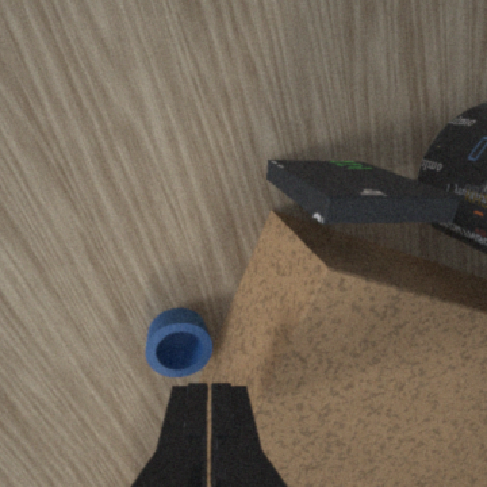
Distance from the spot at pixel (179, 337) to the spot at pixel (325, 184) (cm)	11.3 centimetres
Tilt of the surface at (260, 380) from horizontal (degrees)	89°
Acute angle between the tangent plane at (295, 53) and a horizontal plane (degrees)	0°
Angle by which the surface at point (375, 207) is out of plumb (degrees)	90°
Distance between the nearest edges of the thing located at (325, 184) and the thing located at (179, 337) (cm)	7.5 centimetres
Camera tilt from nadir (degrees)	26°
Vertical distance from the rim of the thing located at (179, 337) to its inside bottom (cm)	1.3 centimetres
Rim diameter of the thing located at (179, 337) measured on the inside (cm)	2.3 centimetres
